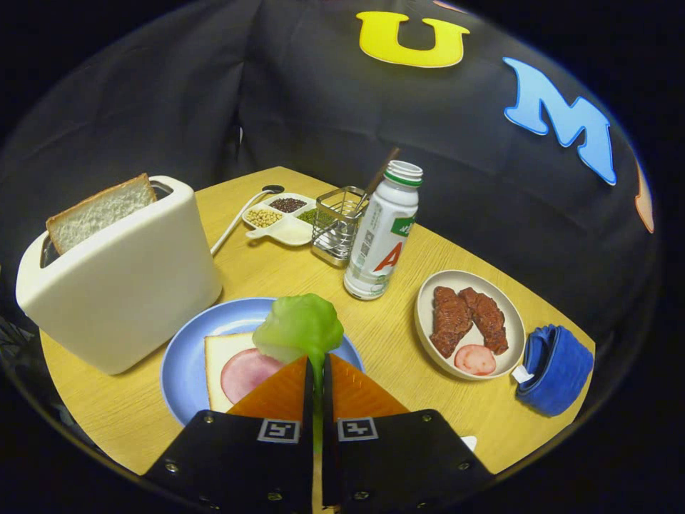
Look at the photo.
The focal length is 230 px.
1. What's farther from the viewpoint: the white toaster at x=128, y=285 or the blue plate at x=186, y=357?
blue plate
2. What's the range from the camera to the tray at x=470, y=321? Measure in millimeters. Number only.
272
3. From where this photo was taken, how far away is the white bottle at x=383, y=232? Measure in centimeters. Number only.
24.6
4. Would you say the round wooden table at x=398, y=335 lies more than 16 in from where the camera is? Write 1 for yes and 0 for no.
0
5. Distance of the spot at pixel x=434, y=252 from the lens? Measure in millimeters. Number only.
431
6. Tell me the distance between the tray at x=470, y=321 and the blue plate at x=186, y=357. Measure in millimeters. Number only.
351
